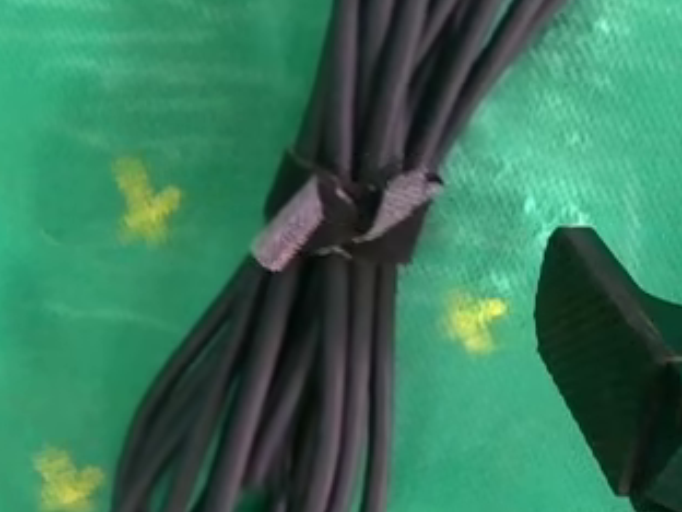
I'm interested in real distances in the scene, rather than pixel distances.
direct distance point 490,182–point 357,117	4.3 cm
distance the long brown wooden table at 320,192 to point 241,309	Long brown wooden table not found
